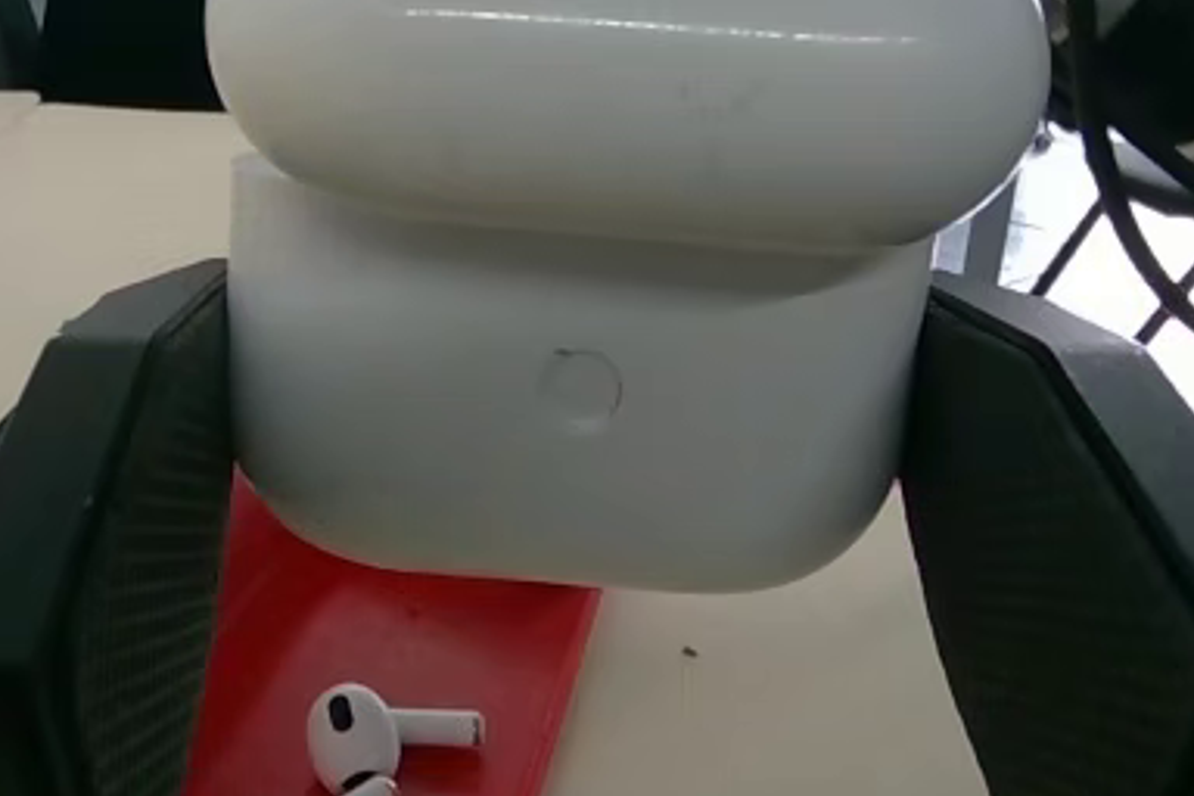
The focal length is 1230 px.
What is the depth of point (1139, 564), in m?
0.063
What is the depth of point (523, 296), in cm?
8.5
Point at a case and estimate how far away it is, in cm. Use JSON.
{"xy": [620, 225], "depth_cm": 8.0}
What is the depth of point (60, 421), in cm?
7.2
